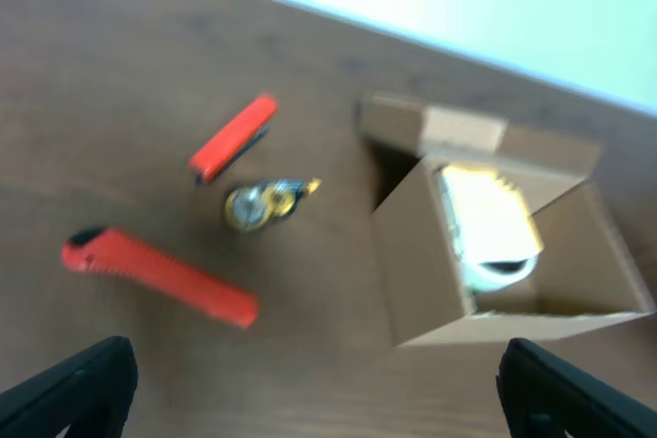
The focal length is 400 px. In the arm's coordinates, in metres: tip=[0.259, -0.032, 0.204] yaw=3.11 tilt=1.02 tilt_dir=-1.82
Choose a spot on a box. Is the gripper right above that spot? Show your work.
Box: at (583, 293)
Going straight down, the gripper lands at: (208, 417)
Error right in the picture ≈ 0.328 m
Error up in the picture ≈ 0.111 m
Picture right, in the arm's axes = (cos(yaw), sin(yaw)) = (cos(3.11), sin(3.11)) = (-1.000, 0.032)
Picture up, in the arm's axes = (-sin(yaw), cos(yaw)) = (-0.032, -1.000)
Move = error right × picture right + error up × picture up = 0.328 × (-1.000, 0.032) + 0.111 × (-0.032, -1.000) = (-0.332, -0.101) m
New position = tip + move = (0.259, -0.032) + (-0.332, -0.101) = (-0.073, -0.133) m
Distance to move = √((-0.332)² + (-0.101)²) = 0.347 m
Lined up (within 0.02 m)? 0.347 ≥ 0.02, so no
